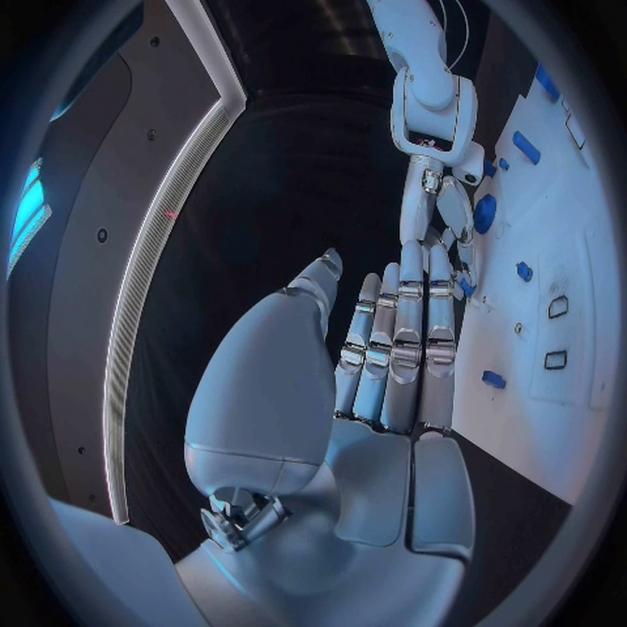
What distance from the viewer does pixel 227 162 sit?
3.132 ft

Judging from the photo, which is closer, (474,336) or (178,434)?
(474,336)

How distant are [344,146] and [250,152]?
0.612 meters

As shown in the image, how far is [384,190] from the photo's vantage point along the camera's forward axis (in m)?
0.635

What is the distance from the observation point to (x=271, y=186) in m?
0.786

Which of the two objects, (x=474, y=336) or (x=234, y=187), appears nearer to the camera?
(x=474, y=336)

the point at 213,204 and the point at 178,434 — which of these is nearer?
the point at 178,434

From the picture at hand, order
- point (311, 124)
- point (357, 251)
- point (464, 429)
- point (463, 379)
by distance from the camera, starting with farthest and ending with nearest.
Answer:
point (311, 124), point (357, 251), point (463, 379), point (464, 429)

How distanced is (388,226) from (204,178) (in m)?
1.291

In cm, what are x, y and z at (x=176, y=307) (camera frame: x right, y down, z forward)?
(-80.2, -3.0, 83.1)

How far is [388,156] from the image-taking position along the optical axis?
66.0 cm

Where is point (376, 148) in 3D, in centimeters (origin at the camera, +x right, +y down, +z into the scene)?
(28.9, -63.8, 68.1)

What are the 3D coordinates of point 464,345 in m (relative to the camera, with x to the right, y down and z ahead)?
(0.231, 0.039, 0.218)

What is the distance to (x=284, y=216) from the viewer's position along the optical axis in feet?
2.390

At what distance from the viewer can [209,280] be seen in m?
0.786

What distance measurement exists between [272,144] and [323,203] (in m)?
0.561

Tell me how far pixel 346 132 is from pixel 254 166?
54.2 cm

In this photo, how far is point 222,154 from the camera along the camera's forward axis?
1.006 meters

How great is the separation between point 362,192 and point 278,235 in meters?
0.380

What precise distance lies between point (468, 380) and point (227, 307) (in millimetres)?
814

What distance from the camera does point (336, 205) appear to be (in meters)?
0.673

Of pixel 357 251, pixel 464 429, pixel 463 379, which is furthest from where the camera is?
pixel 357 251

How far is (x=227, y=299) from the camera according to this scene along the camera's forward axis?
73.2 centimetres
